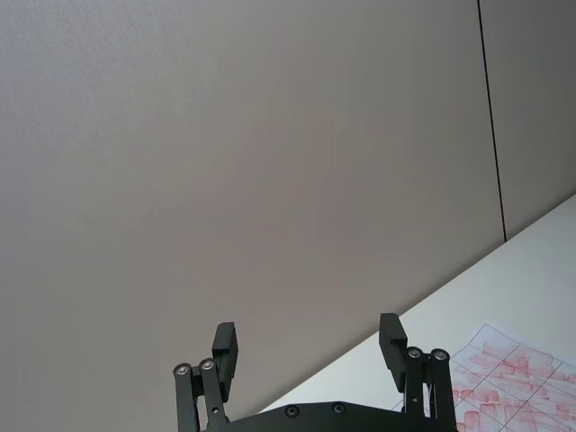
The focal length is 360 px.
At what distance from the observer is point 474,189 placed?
0.531m

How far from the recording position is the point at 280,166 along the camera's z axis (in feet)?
1.241

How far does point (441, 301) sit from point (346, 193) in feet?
0.683

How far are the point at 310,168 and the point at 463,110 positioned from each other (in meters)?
0.258

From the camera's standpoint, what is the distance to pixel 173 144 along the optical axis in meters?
0.322

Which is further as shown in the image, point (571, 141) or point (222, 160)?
point (571, 141)

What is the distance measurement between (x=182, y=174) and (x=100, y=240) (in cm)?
9.3

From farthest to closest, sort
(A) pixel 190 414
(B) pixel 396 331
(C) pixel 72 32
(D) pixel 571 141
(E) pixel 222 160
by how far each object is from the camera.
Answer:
1. (D) pixel 571 141
2. (E) pixel 222 160
3. (C) pixel 72 32
4. (B) pixel 396 331
5. (A) pixel 190 414

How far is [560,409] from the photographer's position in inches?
12.15

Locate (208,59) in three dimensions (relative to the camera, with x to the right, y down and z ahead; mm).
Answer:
(-72, -144, 322)

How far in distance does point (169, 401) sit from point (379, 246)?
0.305 metres

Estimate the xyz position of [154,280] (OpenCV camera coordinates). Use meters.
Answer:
(-0.127, 0.060, 0.339)

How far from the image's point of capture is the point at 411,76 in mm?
438

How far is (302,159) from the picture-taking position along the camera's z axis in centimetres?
38.9

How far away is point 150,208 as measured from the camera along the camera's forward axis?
32.4cm

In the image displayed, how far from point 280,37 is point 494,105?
0.355 meters

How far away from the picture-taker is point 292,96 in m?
0.368

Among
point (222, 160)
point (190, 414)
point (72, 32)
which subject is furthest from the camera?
point (222, 160)

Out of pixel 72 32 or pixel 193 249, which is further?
pixel 193 249

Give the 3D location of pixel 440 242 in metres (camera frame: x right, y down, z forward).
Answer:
(0.224, 0.036, 0.515)

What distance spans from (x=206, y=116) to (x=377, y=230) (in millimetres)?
256

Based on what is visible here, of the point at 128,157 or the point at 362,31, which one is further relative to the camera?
the point at 362,31

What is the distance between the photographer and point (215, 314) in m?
0.376
